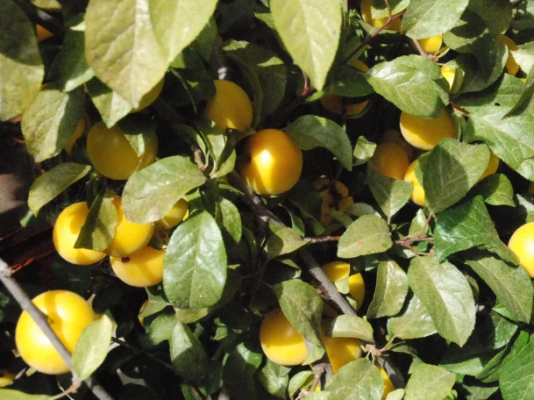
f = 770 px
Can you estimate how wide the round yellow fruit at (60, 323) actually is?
26 mm.
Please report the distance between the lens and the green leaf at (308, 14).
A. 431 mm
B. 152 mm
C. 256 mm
C. 256 mm
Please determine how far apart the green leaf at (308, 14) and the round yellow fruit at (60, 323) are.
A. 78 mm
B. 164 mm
B. 164 mm
